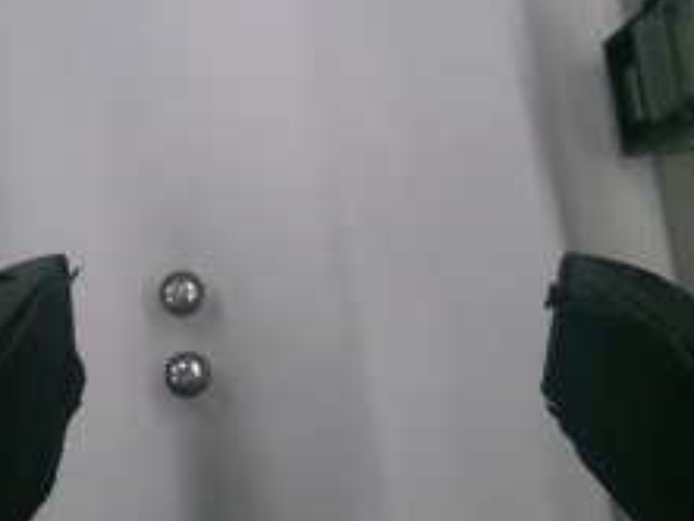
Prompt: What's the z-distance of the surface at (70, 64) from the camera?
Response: 14.9 cm.

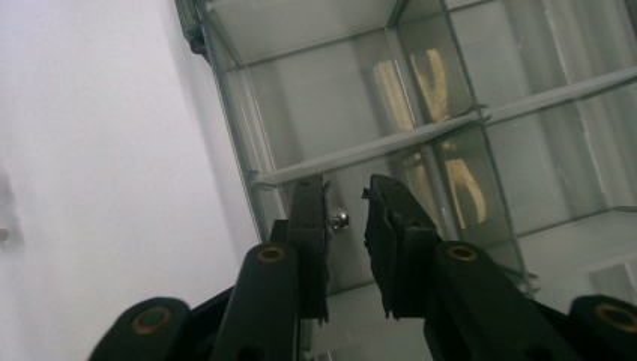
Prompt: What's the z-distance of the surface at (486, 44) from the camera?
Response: 13.2 cm.

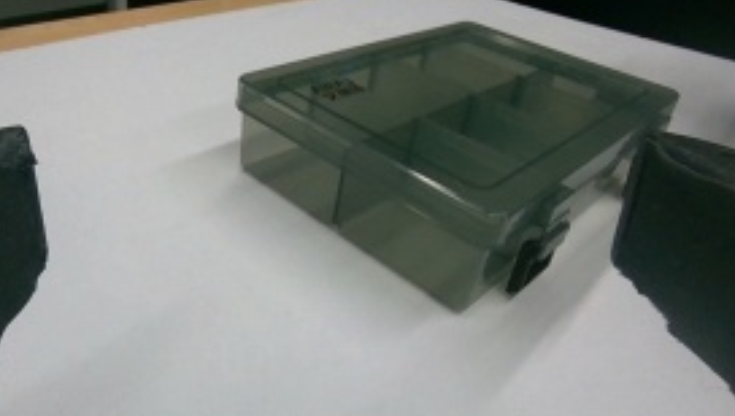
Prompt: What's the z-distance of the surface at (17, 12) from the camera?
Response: 156.1 cm.

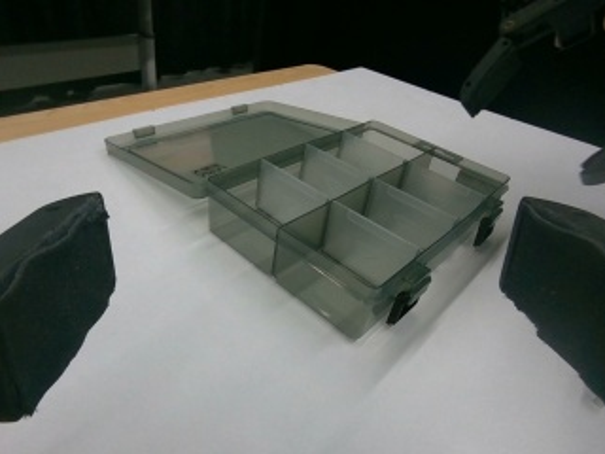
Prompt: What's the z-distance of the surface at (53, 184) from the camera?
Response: 29.7 cm.

